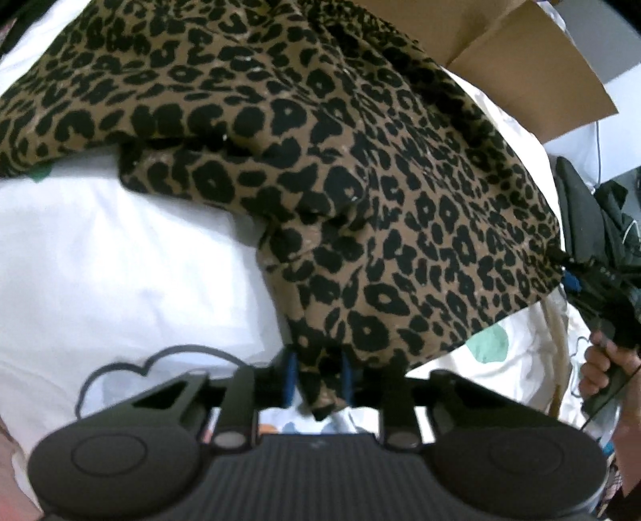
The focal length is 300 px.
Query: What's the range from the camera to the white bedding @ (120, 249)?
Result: About 131 mm.
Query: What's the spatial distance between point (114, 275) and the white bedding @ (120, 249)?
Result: About 15 mm.
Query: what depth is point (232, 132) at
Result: About 125 mm.
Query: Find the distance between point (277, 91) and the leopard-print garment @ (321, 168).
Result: About 56 mm.
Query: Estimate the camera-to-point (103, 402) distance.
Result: About 109 mm.
